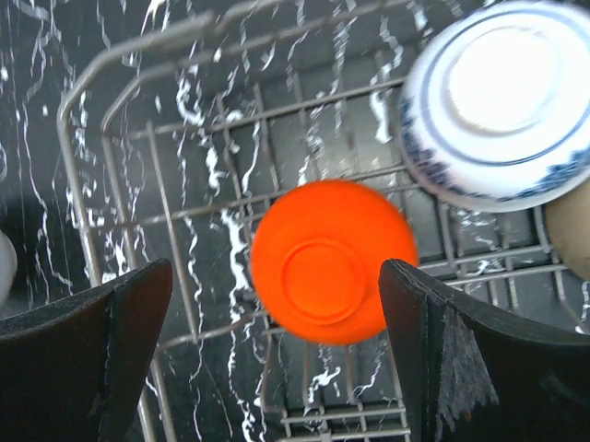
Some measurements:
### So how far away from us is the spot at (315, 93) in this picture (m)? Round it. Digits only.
0.26

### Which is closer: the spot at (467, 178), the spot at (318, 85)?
spot at (467, 178)

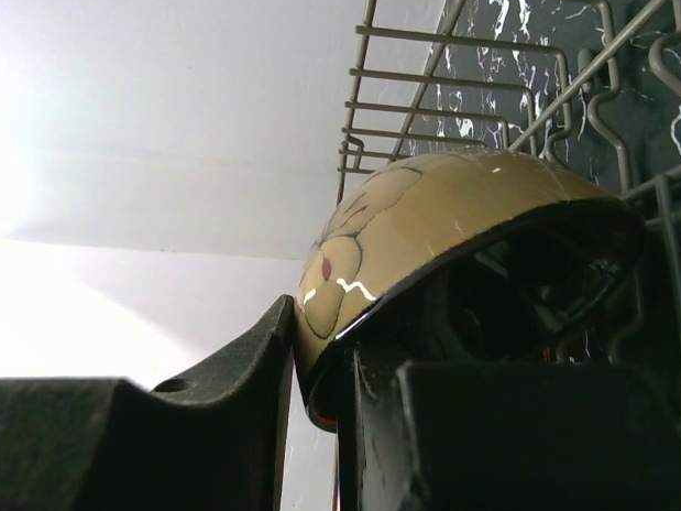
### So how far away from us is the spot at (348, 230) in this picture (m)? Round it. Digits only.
0.11

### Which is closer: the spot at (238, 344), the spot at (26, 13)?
spot at (238, 344)

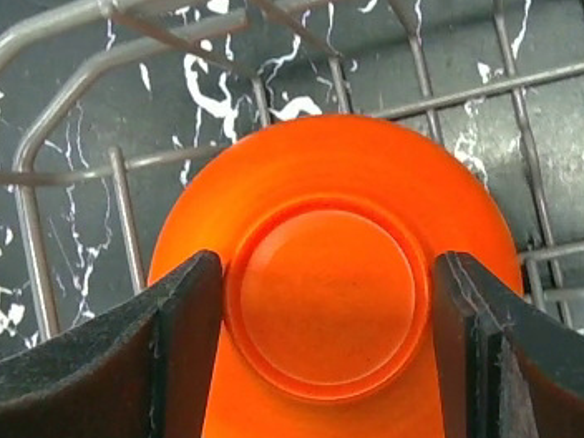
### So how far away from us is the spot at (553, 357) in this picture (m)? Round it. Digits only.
0.08

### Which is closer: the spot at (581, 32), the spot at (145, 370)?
spot at (145, 370)

